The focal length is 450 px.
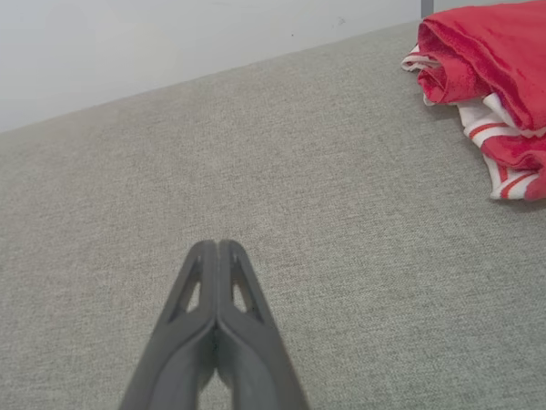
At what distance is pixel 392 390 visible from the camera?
0.169 m

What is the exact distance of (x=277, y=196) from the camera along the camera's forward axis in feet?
0.799

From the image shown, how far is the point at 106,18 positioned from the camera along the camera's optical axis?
20.61 inches

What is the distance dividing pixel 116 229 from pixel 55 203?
0.206 feet

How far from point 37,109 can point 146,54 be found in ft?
0.566

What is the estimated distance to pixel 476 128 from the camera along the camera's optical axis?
0.239 metres

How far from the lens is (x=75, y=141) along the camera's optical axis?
1.120 ft

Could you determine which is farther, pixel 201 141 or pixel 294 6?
pixel 294 6

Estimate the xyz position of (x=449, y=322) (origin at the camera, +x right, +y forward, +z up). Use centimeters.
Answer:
(6.6, 18.2, -4.4)

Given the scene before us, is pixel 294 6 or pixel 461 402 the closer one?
pixel 461 402

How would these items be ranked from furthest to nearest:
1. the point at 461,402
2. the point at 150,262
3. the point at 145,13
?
1. the point at 145,13
2. the point at 150,262
3. the point at 461,402

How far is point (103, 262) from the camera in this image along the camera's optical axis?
0.754 ft

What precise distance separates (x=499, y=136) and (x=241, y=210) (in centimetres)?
13.2

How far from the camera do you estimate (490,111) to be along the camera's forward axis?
255 mm

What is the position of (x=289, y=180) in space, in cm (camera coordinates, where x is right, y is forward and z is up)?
(0.9, 25.1, 1.3)

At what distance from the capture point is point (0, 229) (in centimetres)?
27.0

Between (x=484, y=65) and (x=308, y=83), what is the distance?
0.386 ft

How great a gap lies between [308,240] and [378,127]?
3.73 inches

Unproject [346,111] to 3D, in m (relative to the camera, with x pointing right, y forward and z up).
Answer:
(0.046, 0.293, 0.060)

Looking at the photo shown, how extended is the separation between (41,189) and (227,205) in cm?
14.7

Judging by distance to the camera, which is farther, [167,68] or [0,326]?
[167,68]

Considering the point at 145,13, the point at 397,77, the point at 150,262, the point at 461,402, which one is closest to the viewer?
the point at 461,402

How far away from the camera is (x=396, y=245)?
0.688 feet
